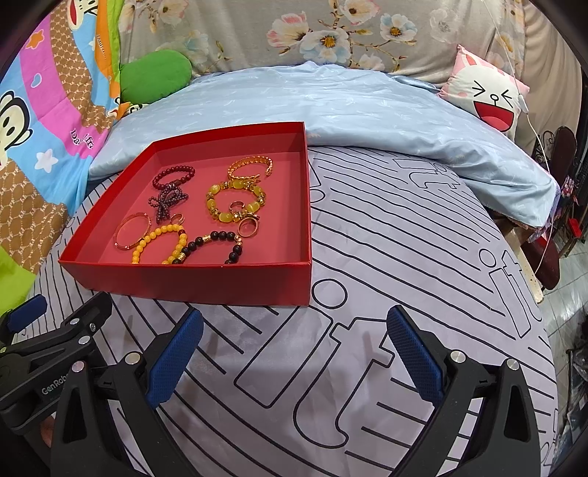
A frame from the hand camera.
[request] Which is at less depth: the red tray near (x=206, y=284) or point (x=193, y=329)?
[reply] Point (x=193, y=329)
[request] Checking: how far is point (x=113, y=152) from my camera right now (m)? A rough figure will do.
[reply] About 0.31 m
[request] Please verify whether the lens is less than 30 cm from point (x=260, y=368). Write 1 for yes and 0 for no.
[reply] 1
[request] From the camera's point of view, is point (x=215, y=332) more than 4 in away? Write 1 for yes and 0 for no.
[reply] 1
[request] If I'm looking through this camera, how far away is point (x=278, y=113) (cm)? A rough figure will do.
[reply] About 35 cm
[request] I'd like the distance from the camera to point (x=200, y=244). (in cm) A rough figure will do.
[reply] About 19 cm
